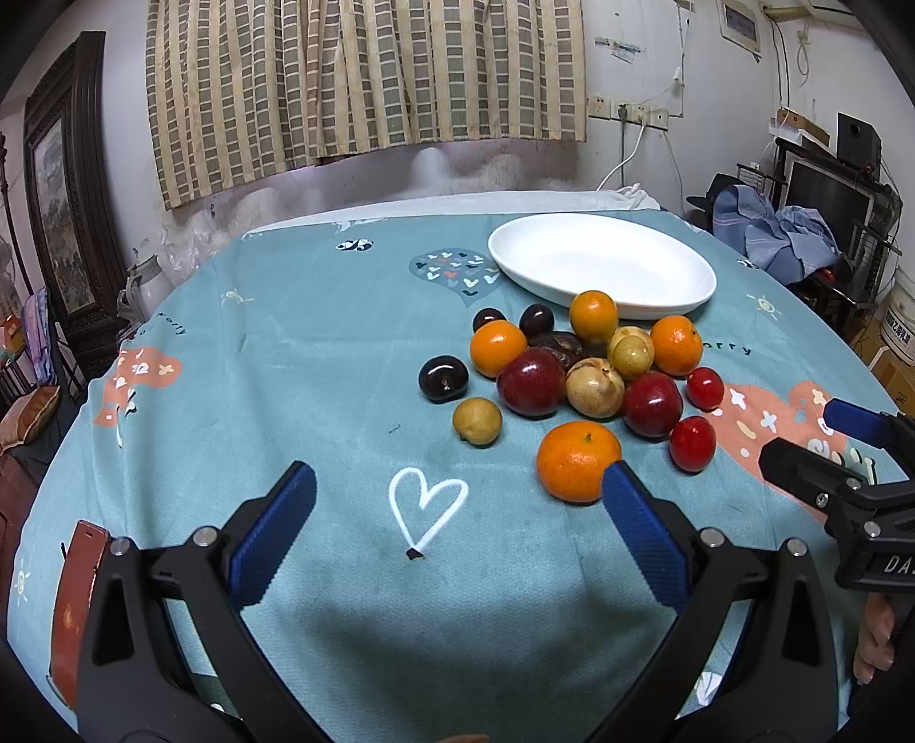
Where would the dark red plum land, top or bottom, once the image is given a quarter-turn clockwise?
Bottom
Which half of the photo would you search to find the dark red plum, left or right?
Right
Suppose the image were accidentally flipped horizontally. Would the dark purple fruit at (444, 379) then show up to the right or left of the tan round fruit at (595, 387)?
Right
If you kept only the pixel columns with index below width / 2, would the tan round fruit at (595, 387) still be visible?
No
